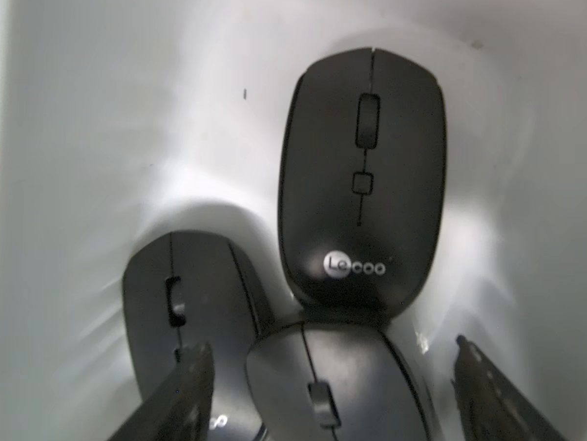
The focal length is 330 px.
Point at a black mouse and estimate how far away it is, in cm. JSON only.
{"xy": [338, 395], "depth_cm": 10.4}
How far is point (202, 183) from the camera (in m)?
0.143
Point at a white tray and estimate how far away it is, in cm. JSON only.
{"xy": [75, 34], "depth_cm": 8.9}
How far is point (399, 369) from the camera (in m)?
0.102
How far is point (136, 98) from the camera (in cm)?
11.6
